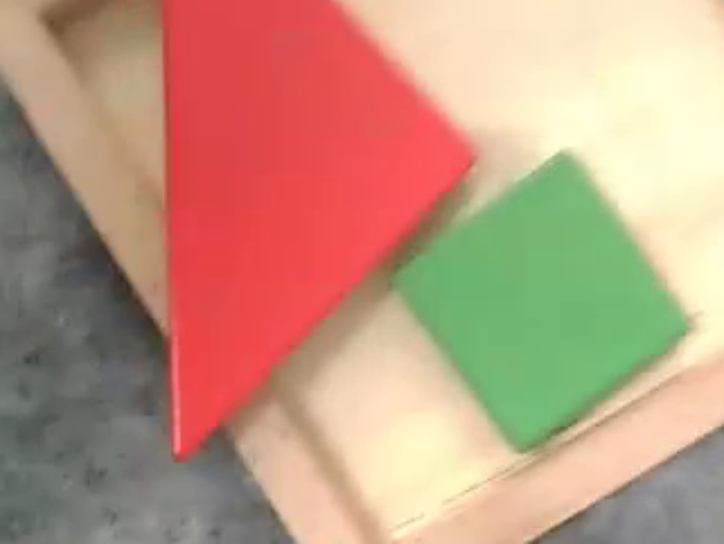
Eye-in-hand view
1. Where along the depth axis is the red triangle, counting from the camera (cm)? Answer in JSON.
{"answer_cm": 16.0}
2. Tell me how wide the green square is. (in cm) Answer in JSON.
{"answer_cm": 3.4}
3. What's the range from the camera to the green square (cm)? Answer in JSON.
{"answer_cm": 15.9}
